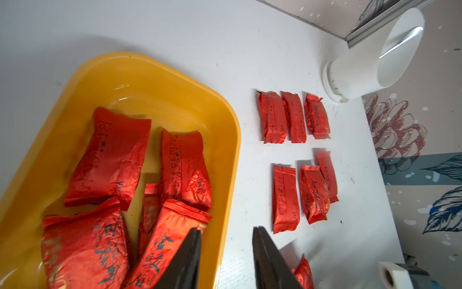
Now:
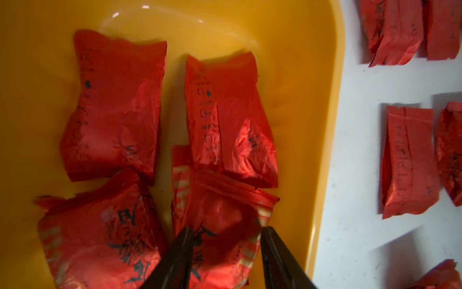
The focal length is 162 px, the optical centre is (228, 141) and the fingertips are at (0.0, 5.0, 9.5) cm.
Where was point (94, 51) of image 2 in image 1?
[108, 123]
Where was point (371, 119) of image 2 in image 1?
[266, 172]
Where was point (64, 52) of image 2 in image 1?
[86, 120]
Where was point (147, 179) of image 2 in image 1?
[125, 205]
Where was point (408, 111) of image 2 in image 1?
[284, 168]
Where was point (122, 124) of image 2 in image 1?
[119, 168]
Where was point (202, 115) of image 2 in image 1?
[173, 166]
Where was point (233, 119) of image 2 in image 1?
[189, 170]
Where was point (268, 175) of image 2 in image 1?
[206, 203]
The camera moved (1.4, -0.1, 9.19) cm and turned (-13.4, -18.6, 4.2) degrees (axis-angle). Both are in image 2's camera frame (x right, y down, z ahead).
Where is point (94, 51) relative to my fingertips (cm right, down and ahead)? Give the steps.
Same point in image 1: (108, 123)
Lens distortion: small
Corrected for the turn = (108, 123) rotated by (13.4, 18.6, -4.2) degrees = (170, 95)
Parallax in x = 170 − 94 = 76 px
Pixels from centre = 170 − 228 = -58 px
Depth = (focal length × move right − pixels from centre × move ahead) ÷ parallax = (162 × 1.4 − (-58) × 9.19) ÷ 76 = (226.8 − (-533.02)) ÷ 76 = 759.82 ÷ 76 = 10.0 cm
Right of the camera ≈ -8.3 cm
Down from the camera ≈ -5.2 cm
Offset = (right, down, depth) − fingertips = (-8.3, -5.2, 10.0) − (0.0, 5.0, 9.5) = (-8.3, -10.2, 0.5) cm
Would the fingertips close on that exact spot? no
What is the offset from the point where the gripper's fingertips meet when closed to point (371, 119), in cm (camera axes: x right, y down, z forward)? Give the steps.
Same point in image 1: (266, 172)
Lens distortion: small
Corrected for the turn = (266, 172) rotated by (13.4, 18.6, -4.2) degrees = (329, 130)
Parallax in x = 329 − 371 = -42 px
Pixels from centre = 329 − 228 = 101 px
Depth = (focal length × move right − pixels from centre × move ahead) ÷ parallax = (162 × 1.4 − 101 × 9.19) ÷ (-42) = (226.8 − 928.19) ÷ (-42) = -701.39 ÷ (-42) = 16.7 cm
Right of the camera ≈ 14.8 cm
Down from the camera ≈ -2.1 cm
Offset = (right, down, depth) − fingertips = (14.8, -2.1, 16.7) − (0.0, 5.0, 9.5) = (14.8, -7.1, 7.2) cm
Would the fingertips close on that exact spot? no
